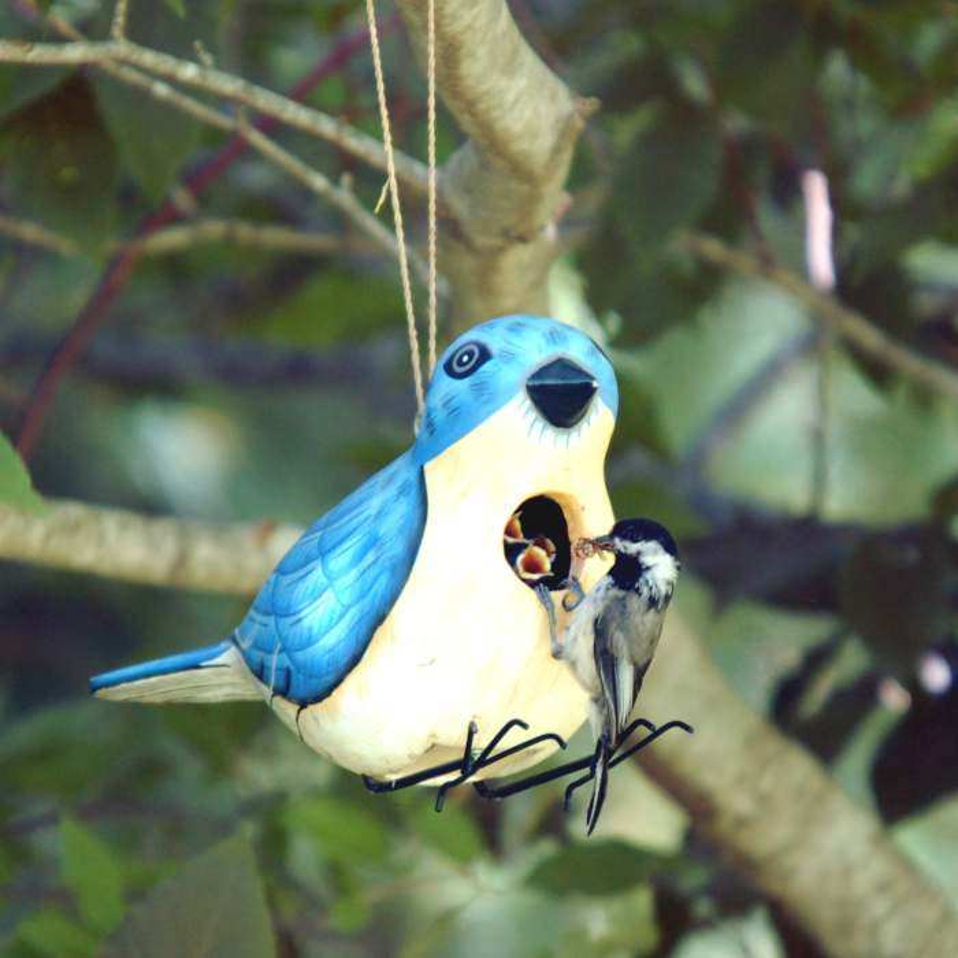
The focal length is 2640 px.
Tell me the distance from the viewpoint to the blue bird figurine. Measure in cm. Just the number.
96.2
